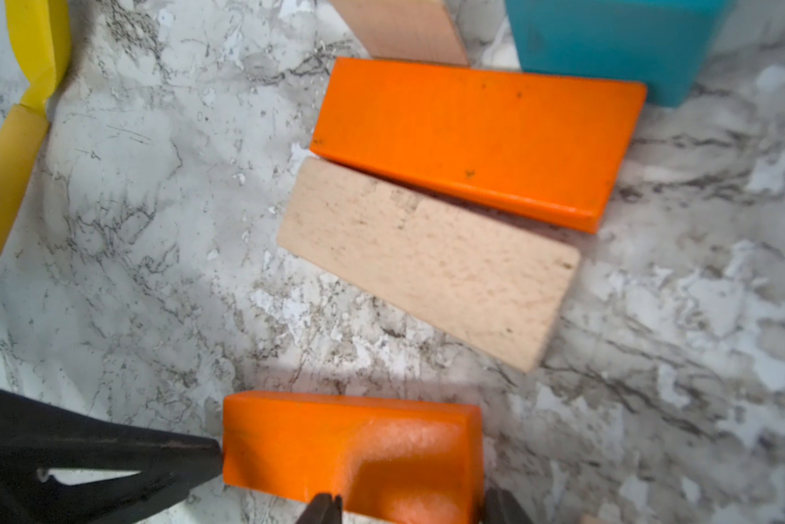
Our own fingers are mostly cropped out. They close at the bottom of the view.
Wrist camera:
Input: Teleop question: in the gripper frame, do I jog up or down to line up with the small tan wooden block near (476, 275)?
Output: Up
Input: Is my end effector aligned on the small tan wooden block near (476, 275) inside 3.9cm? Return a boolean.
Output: False
